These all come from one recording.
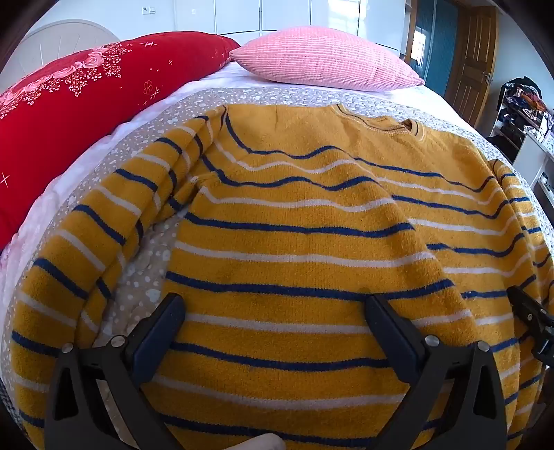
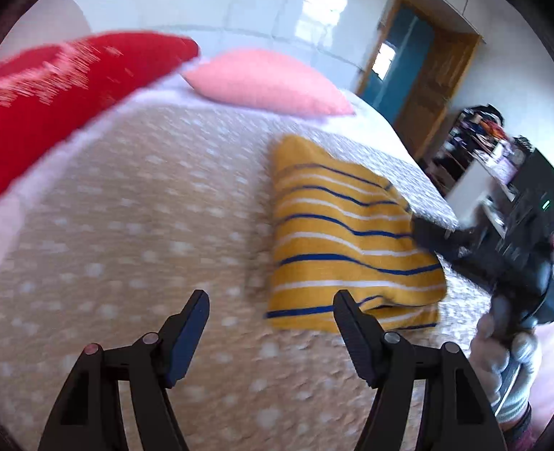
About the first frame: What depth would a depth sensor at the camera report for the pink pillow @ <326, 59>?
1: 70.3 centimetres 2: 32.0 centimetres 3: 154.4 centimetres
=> 2
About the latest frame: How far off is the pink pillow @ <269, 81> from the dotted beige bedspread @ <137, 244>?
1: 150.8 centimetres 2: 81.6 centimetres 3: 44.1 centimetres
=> 3
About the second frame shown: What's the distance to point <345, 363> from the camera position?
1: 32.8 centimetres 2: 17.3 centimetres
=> 2
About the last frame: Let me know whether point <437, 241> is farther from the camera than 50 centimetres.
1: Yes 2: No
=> 2
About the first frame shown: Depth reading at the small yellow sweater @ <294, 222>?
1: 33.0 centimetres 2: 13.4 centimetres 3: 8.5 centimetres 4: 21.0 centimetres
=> 2
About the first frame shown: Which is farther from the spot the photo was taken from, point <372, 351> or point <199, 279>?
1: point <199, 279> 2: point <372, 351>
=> 1
